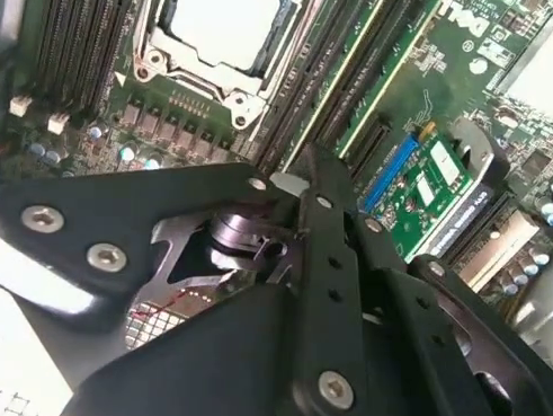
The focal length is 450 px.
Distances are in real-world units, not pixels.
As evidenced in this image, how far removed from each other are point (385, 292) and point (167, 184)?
5.5cm

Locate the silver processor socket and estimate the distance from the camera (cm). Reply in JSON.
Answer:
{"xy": [228, 12], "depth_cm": 20.6}

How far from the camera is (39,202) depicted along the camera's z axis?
8.0cm

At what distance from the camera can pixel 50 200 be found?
0.081 meters

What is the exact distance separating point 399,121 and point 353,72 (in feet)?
0.123

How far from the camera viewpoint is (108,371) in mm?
63

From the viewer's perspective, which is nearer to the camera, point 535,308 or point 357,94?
point 357,94

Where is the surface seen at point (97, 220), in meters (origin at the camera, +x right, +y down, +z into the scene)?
(-0.033, 0.002, 0.082)

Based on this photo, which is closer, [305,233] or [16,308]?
[16,308]

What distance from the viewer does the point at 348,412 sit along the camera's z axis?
6.4 cm

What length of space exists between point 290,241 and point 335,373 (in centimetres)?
4.8

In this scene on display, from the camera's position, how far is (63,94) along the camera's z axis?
0.240 metres

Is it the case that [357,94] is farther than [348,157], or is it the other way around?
[348,157]

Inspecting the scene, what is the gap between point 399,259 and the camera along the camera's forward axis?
122 millimetres

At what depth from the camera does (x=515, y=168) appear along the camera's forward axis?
0.242 m

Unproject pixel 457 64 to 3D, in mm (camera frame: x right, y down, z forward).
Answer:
(90, -71, 216)

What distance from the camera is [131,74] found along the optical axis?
0.765 ft

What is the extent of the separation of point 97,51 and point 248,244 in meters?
0.167
